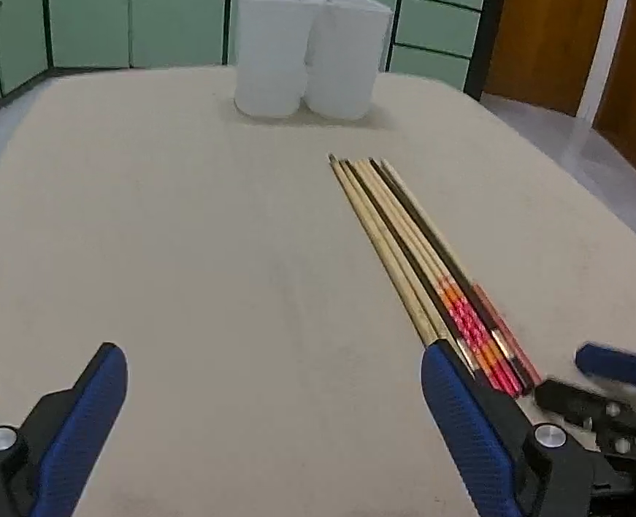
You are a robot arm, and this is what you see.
### Find the depth of the surface at x=219, y=301.
A. 8.2 centimeters
B. 4.9 centimeters
C. 13.9 centimeters
D. 23.5 centimeters
D

### Relative to the camera, is the surface at x=46, y=304 nearer than the surface at x=115, y=167?
A. No
B. Yes
B

### What's farther from the viewpoint: the surface at x=241, y=350 or the surface at x=292, y=299?
A. the surface at x=241, y=350
B. the surface at x=292, y=299
B

### How far do you reckon the surface at x=106, y=286 is from the surface at x=292, y=299?
A. 6.9 centimeters
B. 15.4 centimeters
C. 10.3 centimeters
C

